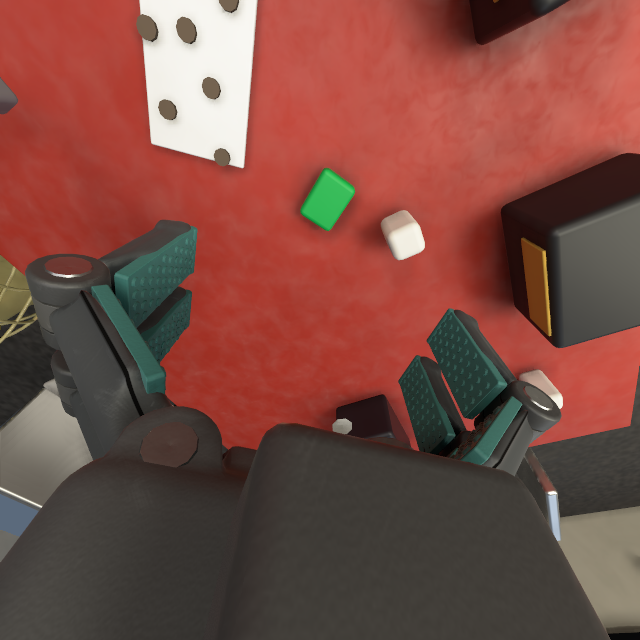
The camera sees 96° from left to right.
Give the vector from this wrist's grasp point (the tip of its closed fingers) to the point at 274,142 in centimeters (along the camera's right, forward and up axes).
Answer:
(-6.6, 29.8, 26.6)

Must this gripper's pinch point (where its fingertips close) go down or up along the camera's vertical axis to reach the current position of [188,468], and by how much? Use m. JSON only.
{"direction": "down", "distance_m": 0.024}

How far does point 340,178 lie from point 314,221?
75 millimetres

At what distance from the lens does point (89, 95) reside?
0.41 m

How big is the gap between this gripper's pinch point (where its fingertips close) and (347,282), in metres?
0.44

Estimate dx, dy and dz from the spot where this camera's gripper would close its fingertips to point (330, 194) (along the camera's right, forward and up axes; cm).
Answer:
(1.9, 30.9, 19.2)

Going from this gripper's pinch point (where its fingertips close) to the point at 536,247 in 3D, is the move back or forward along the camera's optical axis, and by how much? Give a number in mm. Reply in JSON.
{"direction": "forward", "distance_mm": 260}

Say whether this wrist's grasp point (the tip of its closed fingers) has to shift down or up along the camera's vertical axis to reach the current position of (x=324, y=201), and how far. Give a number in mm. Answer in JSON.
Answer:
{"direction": "up", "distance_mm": 184}

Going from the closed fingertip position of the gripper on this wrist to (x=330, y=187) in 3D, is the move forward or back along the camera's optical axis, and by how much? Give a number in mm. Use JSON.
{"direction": "forward", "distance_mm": 303}

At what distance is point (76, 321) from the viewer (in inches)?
2.54

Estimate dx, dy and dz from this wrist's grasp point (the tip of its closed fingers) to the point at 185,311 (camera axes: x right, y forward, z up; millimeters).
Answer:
(-58, -6, 2)

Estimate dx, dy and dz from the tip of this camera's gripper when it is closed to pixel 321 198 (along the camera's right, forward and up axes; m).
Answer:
(0.005, 0.313, 0.188)

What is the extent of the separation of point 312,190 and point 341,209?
53 mm

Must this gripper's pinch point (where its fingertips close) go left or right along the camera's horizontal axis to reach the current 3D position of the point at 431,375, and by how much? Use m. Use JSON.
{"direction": "right", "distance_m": 0.055}

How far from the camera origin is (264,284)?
0.57 metres

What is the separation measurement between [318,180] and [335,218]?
6.2 cm

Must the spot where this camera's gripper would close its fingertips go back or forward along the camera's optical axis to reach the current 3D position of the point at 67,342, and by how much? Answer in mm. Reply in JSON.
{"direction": "back", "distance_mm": 74}

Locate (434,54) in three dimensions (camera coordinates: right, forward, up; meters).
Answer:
(0.148, 0.373, 0.344)

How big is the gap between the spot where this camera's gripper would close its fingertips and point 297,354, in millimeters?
547

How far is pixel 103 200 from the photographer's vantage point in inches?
19.30
